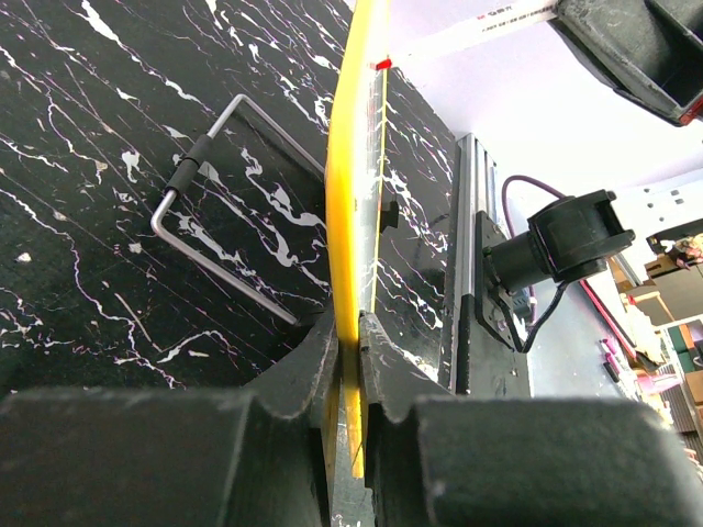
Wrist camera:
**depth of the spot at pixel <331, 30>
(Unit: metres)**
0.507 m

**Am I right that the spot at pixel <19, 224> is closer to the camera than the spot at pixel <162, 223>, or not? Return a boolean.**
True

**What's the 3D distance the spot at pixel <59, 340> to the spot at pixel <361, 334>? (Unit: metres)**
0.143 m

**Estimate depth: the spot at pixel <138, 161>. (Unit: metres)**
0.246 m

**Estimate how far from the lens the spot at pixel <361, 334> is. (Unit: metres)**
0.121 m

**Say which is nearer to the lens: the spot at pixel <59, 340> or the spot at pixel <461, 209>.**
The spot at pixel <59, 340>

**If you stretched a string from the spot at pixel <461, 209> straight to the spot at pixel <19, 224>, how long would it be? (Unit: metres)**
0.495 m

